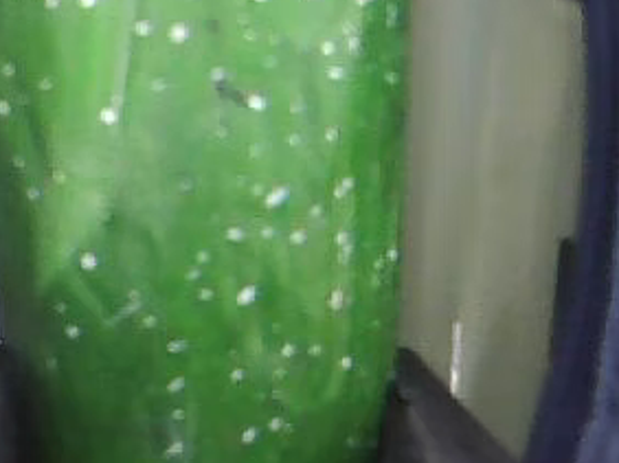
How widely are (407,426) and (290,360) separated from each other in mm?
13

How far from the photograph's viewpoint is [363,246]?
0.323 ft

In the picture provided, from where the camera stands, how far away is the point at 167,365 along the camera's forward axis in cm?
9.5

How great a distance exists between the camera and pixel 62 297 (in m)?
0.10

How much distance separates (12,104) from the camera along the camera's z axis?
92mm

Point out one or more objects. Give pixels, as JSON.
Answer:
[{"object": "lunch box", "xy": [488, 143]}]

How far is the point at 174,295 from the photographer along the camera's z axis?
0.09 metres

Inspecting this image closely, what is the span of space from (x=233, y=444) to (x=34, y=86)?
36mm

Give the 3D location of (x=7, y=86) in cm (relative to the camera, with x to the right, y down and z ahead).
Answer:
(-2.6, -1.3, 9.2)

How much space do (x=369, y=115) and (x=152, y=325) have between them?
0.03m

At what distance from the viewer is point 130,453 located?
0.10 m

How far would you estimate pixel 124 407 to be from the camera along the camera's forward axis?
96 mm

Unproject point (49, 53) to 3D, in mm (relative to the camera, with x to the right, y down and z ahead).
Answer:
(-22, -15, 89)

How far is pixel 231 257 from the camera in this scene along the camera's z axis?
0.306 ft
